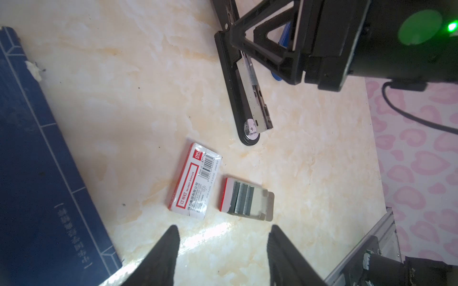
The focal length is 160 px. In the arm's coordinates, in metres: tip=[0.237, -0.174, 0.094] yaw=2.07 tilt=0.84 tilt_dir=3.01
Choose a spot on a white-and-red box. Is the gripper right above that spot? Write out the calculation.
White-and-red box: at (195, 183)
Spot straight below the gripper: (178, 210)
Offset right in the image ≈ 0.017 m
Offset up in the image ≈ 0.024 m
Image right, in the arm's axes = (cos(yaw), sin(yaw)) = (cos(2.07), sin(2.07)) = (-0.479, 0.878)
Image up, in the arm's axes = (-sin(yaw), cos(yaw)) = (-0.878, -0.479)
Move = offset right · image right + offset up · image up = 0.017 · (-0.479, 0.878) + 0.024 · (-0.878, -0.479) = (-0.029, 0.003) m
Goal = tip + move = (0.237, -0.174) + (-0.029, 0.003) = (0.208, -0.171) m
Distance to move = √((-0.029)² + 0.003²) = 0.029 m
Lined up (within 0.02 m)? 0.029 ≥ 0.02, so no
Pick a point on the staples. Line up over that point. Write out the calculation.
Staples: at (241, 199)
Spot straight below the gripper: (178, 210)
Offset right in the image ≈ 0.081 m
Offset up in the image ≈ 0.002 m
Image right, in the arm's axes = (cos(yaw), sin(yaw)) = (cos(2.07), sin(2.07)) = (-0.479, 0.878)
Image up, in the arm's axes = (-sin(yaw), cos(yaw)) = (-0.878, -0.479)
Move = offset right · image right + offset up · image up = 0.081 · (-0.479, 0.878) + 0.002 · (-0.878, -0.479) = (-0.041, 0.070) m
Goal = tip + move = (0.237, -0.174) + (-0.041, 0.070) = (0.196, -0.104) m
Distance to move = √((-0.041)² + 0.070²) = 0.081 m
Lined up to begin with (within 0.02 m)? 0.081 ≥ 0.02, so no
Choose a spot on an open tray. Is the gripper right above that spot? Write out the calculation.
Open tray: at (269, 198)
Spot straight below the gripper: (178, 210)
Offset right in the image ≈ 0.132 m
Offset up in the image ≈ 0.000 m
Image right, in the arm's axes = (cos(yaw), sin(yaw)) = (cos(2.07), sin(2.07)) = (-0.479, 0.878)
Image up, in the arm's axes = (-sin(yaw), cos(yaw)) = (-0.878, -0.479)
Move = offset right · image right + offset up · image up = 0.132 · (-0.479, 0.878) + 0.000 · (-0.878, -0.479) = (-0.063, 0.116) m
Goal = tip + move = (0.237, -0.174) + (-0.063, 0.116) = (0.174, -0.058) m
Distance to move = √((-0.063)² + 0.116²) = 0.132 m
Lined up (within 0.02 m)? 0.132 ≥ 0.02, so no
